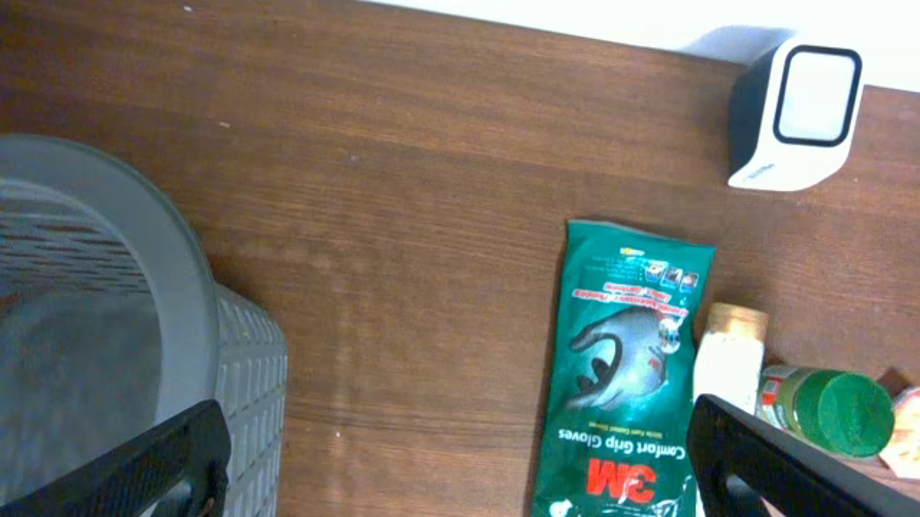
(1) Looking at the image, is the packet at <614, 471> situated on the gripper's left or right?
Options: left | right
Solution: right
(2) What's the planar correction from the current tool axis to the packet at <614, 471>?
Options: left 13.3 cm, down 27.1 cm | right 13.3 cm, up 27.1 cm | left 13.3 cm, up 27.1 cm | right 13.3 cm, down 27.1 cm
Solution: right 13.3 cm, down 27.1 cm
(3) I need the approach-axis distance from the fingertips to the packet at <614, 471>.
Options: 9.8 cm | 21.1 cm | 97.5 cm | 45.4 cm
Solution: 21.1 cm
